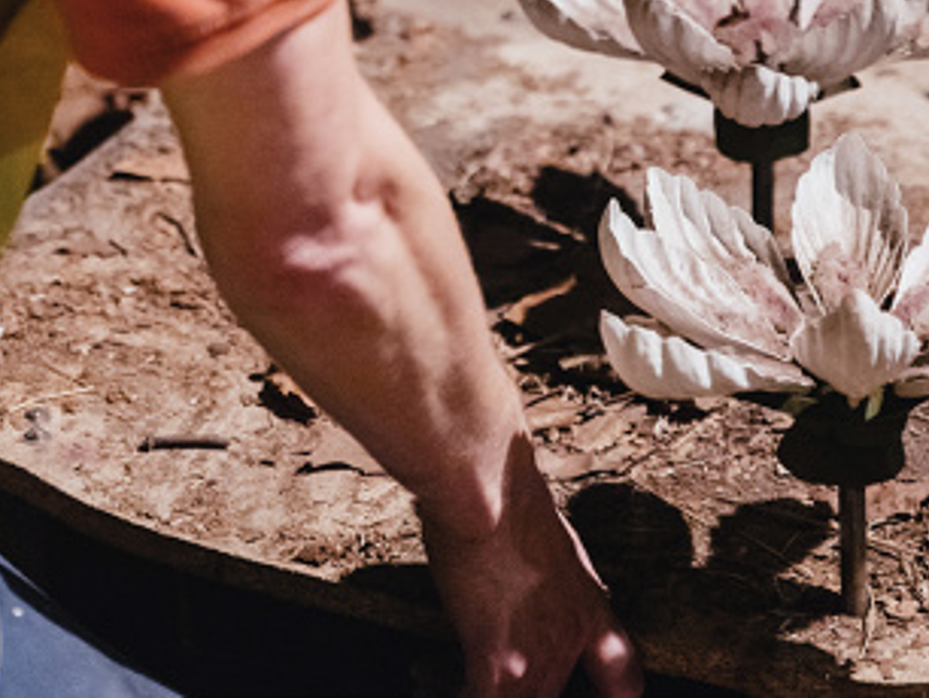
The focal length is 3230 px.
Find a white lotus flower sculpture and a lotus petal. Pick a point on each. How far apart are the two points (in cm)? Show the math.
White lotus flower sculpture: pixel (769, 4), depth ≈ 227.8 cm
Lotus petal: pixel (702, 277), depth ≈ 201.0 cm
Gap in the image plane ≈ 19.3 cm
Depth gap = 227.8 - 201.0 = 26.8 cm
Distance = sqrt(gap in the image plane^2 + depth gap^2) = sqrt(19.3^2 + 26.8^2) = 33.0 cm
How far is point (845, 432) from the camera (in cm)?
193.2
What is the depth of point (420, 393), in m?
1.812
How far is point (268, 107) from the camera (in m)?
1.667
